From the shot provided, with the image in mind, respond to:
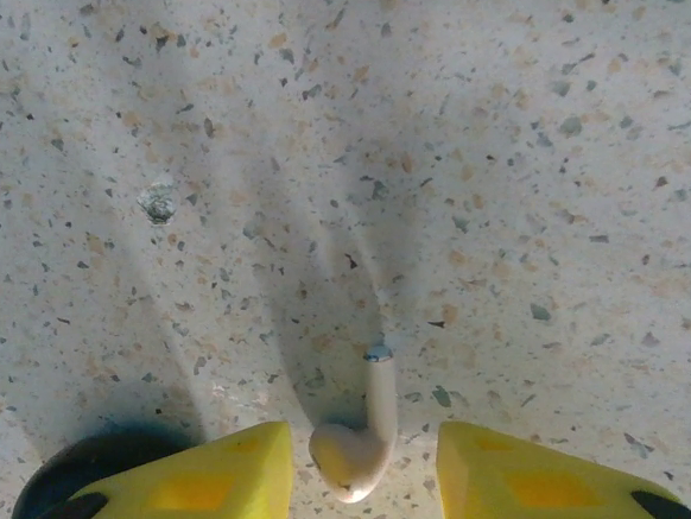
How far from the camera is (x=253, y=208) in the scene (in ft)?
0.32

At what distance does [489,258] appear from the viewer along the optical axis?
0.09 meters

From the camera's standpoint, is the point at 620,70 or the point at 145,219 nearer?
the point at 620,70

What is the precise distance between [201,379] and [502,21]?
0.10 metres

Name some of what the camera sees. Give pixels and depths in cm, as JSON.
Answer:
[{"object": "black round disc", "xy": [76, 463], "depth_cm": 9.8}]

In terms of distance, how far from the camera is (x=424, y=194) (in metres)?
0.09

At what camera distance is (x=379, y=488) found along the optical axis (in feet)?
0.34

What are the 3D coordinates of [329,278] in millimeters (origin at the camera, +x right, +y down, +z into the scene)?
(-3, 4, 96)

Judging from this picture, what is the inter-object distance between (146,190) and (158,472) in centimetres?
5.7

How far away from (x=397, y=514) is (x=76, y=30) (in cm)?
12.5

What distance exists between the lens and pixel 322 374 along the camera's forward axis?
101 millimetres

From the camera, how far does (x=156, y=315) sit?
10.5cm

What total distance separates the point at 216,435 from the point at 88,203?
60 millimetres

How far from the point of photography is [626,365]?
89 mm

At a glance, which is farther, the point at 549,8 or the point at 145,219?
the point at 145,219

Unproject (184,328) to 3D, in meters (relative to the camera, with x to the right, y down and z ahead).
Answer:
(-0.036, 0.015, 0.105)

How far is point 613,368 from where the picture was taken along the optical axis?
3.53 inches
